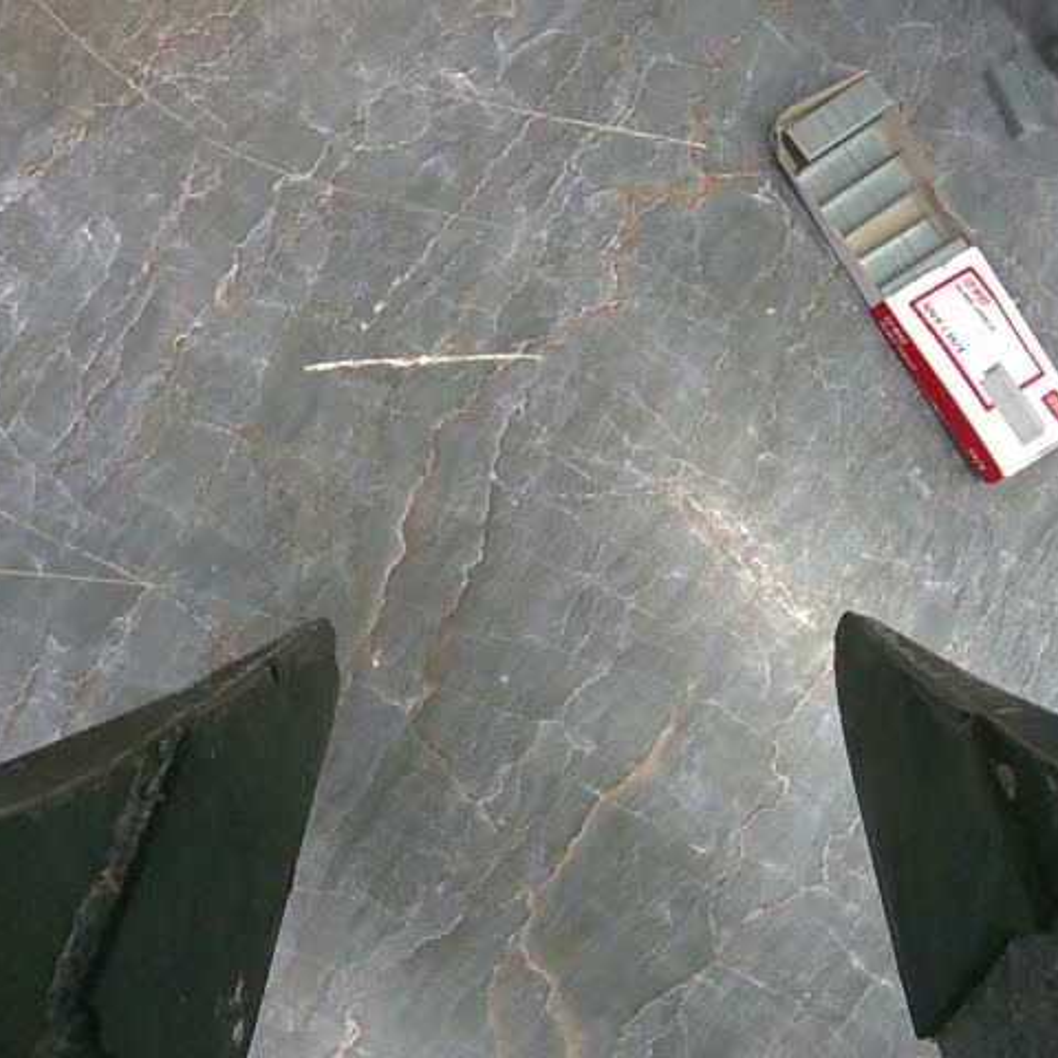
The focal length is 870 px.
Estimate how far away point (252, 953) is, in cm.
11.3
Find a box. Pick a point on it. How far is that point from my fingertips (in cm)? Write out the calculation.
Where the fingertips would meet: at (581, 644), depth: about 14.9 cm
Box: at (849, 153), depth: about 28.4 cm
Ahead = object depth - fingertip depth = 28.4 - 14.9 = 13.5 cm
Right of the fingertips: about 8.6 cm
Down from the fingertips: about -14.4 cm
Distance = sqrt(ahead^2 + right^2 + down^2) = sqrt(13.5^2 + 8.6^2 + (-14.4)^2) = 21.5 cm
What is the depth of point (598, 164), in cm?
27.2
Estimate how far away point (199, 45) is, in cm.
25.3
